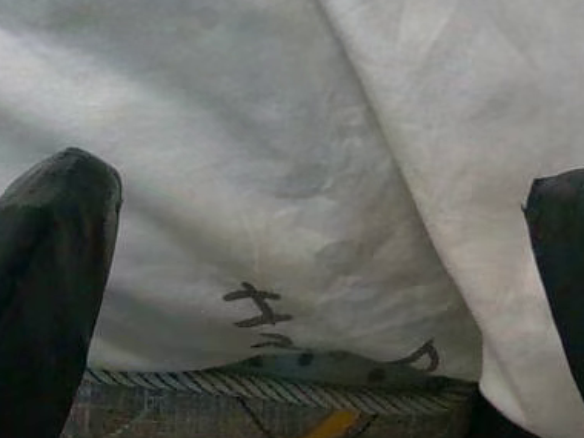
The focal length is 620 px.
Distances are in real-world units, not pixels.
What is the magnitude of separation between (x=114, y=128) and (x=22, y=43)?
32 millimetres

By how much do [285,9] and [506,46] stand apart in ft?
0.185

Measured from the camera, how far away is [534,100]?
15.3cm

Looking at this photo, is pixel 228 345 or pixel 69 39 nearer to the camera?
pixel 69 39

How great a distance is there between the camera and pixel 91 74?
15.2cm

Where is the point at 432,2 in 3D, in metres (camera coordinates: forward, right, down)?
(0.152, 0.035, -0.054)

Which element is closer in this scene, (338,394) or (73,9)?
(73,9)

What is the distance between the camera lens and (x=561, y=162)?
0.153m

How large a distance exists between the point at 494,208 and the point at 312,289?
0.054 metres

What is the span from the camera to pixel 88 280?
8.8 centimetres

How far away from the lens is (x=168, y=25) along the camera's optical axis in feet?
0.484

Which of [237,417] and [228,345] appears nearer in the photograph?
[228,345]

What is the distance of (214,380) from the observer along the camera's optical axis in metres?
0.254

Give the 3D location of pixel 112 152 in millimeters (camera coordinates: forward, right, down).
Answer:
(158, -46, -17)

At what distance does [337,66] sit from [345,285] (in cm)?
6.0

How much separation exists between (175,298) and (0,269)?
120 mm

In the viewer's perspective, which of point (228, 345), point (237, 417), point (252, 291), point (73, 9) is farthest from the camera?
point (237, 417)

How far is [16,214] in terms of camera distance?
7.2cm

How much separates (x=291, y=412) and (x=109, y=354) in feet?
0.317

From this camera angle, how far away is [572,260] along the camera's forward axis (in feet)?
0.300

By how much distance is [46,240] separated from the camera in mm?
71

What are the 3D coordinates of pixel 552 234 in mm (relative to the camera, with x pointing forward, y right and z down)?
(97, 40, 2)

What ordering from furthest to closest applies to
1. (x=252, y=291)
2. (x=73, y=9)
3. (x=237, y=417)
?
(x=237, y=417) > (x=252, y=291) > (x=73, y=9)
